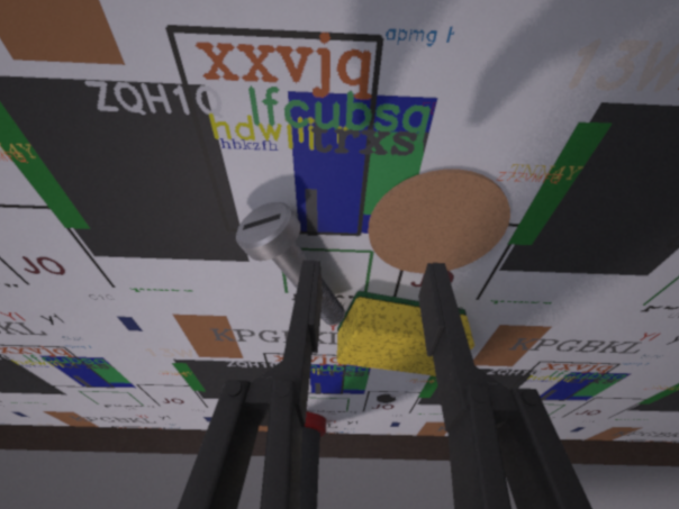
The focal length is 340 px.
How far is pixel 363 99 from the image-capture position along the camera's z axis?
16.9cm

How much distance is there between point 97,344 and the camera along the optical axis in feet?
1.217

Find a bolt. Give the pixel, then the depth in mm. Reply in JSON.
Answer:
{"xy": [273, 239], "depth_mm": 193}

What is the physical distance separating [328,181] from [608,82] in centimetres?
14.6

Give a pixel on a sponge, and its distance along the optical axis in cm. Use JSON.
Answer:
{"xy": [387, 334], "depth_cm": 26.8}

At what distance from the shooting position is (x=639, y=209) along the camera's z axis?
21.7cm

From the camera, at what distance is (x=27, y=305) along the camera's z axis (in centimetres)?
31.4

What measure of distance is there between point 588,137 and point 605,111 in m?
0.014

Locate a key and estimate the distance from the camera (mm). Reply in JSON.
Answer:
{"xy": [389, 397], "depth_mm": 467}

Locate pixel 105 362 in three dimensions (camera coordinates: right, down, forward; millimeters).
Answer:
(-279, 128, 405)

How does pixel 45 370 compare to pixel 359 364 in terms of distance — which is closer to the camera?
pixel 359 364

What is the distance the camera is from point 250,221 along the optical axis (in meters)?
0.210

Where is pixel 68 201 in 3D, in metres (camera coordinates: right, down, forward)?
(-0.176, -0.034, 0.221)

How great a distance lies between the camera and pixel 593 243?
241mm

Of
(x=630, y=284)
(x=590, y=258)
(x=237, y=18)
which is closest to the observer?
(x=237, y=18)

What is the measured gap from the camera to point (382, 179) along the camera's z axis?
0.668 ft

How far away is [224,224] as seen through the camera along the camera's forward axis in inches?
9.19

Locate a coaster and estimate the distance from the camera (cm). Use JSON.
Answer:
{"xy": [438, 220], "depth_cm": 22.2}

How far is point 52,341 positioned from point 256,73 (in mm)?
384

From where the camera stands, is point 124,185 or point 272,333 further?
point 272,333

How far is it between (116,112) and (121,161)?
0.101ft
